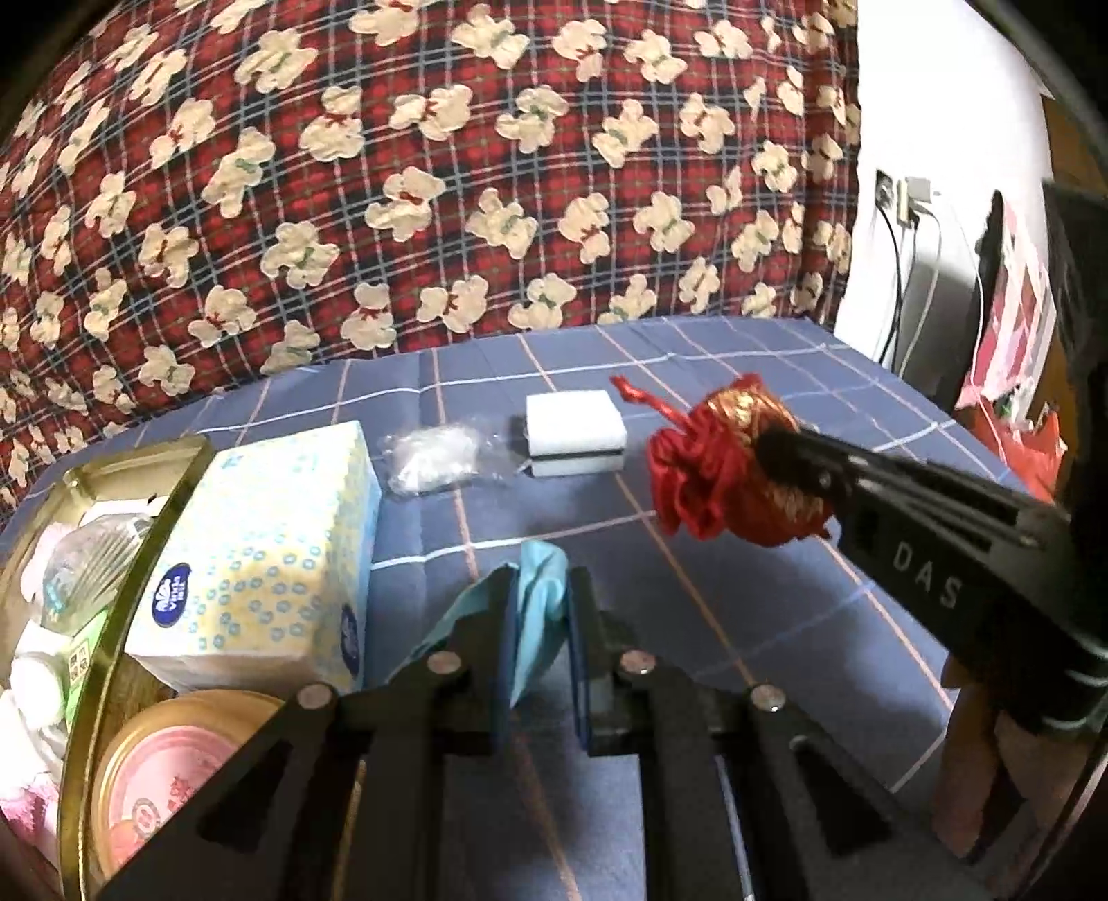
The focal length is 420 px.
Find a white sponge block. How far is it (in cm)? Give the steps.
Location: (574, 430)
Endpoints: (526, 436), (626, 429)
Size in pixels = √((626 - 526)² + (436 - 429)²) = 100 px
Physical size ≈ 5.7 cm
Distance = focal length × physical size / size in pixels = 420 × 5.7 / 100 = 23.9 cm
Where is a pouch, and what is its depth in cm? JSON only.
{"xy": [719, 464], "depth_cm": 12.2}
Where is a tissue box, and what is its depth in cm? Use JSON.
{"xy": [262, 554], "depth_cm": 12.4}
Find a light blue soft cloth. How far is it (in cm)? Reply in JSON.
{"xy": [537, 557], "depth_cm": 12.1}
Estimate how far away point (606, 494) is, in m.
0.230
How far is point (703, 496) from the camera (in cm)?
12.1
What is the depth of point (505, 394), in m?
0.326
